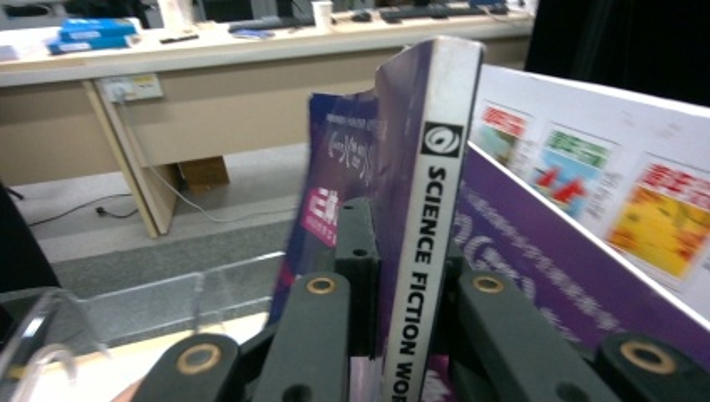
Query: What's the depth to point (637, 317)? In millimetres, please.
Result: 85 mm
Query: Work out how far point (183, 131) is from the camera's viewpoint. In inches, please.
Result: 53.4 in
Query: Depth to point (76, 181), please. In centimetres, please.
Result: 198.8 cm
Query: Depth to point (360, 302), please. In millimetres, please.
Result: 80 mm
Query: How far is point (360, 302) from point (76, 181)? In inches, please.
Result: 96.5 in
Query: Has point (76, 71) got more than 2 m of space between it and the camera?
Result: no
